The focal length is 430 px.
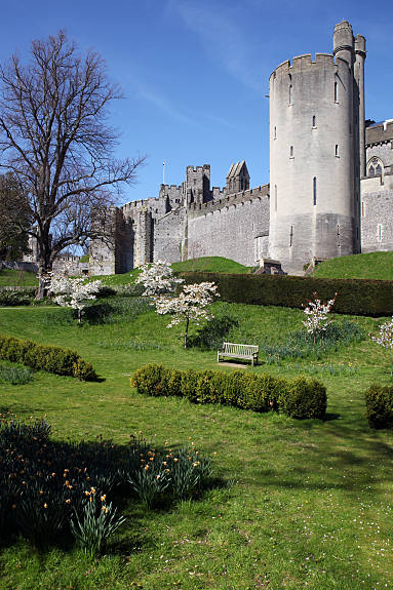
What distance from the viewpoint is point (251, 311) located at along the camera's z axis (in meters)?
20.7

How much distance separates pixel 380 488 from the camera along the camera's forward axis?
559 cm

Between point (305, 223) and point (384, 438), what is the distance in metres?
23.7

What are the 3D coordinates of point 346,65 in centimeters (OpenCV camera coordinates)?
(1063, -1630, 3054)

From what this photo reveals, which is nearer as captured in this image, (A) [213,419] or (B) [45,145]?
(A) [213,419]

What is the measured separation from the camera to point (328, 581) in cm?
370

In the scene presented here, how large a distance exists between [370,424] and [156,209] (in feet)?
152

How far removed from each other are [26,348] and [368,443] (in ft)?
34.4

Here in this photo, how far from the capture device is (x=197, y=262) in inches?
1571

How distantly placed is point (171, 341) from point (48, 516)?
15088mm

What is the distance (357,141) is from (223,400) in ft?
98.4

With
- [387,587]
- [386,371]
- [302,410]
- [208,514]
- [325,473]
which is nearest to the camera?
[387,587]

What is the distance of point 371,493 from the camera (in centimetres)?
547

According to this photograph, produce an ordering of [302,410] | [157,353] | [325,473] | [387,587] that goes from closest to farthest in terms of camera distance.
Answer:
[387,587], [325,473], [302,410], [157,353]

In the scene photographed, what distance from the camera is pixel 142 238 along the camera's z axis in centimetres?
4974

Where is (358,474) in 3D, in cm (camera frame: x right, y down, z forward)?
(231, 256, 608)

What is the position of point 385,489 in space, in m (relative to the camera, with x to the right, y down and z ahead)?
(2.46, 2.54, 5.56)

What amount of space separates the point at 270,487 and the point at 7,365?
10.1 meters

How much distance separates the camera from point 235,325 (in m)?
19.6

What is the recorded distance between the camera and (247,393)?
9527 mm

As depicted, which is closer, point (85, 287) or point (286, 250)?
point (85, 287)

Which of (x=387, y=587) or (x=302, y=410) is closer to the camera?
(x=387, y=587)

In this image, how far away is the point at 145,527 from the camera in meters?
4.48
